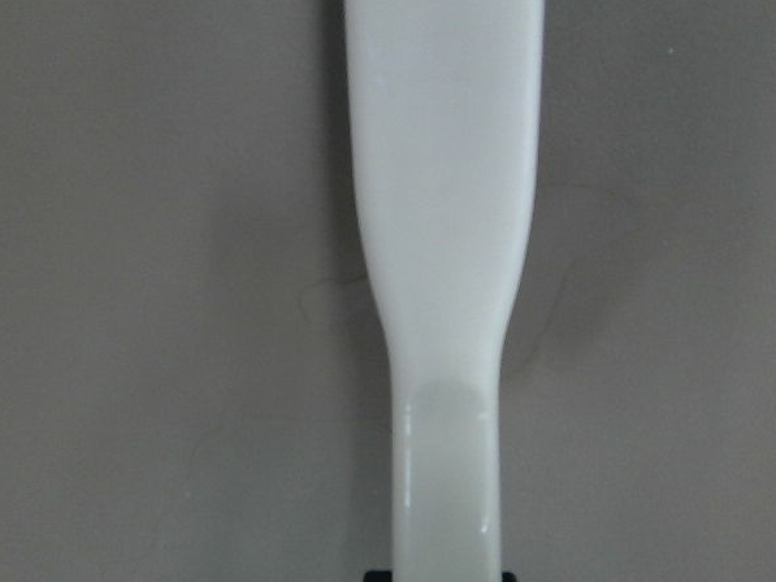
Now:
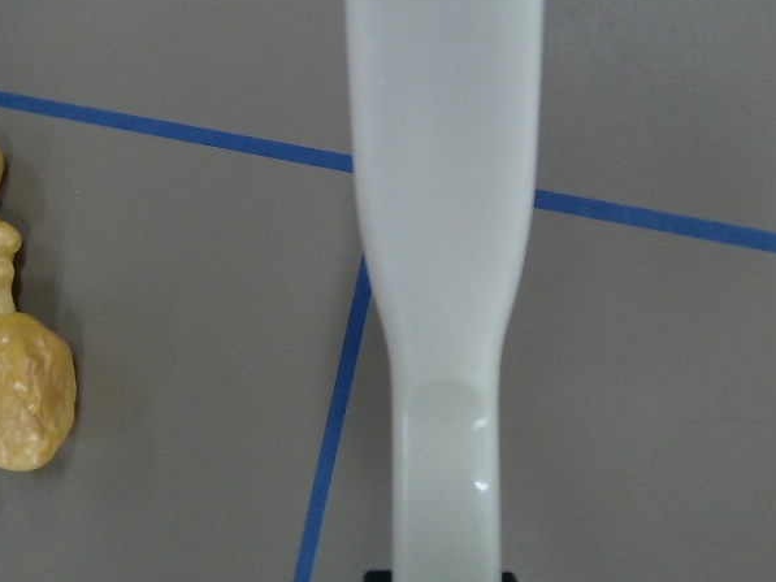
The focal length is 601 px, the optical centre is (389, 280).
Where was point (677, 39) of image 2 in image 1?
out of view
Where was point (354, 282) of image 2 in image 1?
out of view
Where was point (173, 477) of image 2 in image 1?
out of view
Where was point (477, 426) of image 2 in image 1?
moved
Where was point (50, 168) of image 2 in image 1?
out of view
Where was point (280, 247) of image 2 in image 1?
out of view
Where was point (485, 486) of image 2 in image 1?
moved
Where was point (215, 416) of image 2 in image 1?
out of view
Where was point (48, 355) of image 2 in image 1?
out of view
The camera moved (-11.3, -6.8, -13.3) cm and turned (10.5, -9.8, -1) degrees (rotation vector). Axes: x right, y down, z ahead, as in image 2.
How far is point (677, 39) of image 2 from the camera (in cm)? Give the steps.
Same point in image 1: out of view, so can't triangulate
Depth ≈ 31.1 cm
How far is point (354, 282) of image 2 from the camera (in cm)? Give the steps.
Same point in image 1: out of view, so can't triangulate
Depth ≈ 35.1 cm
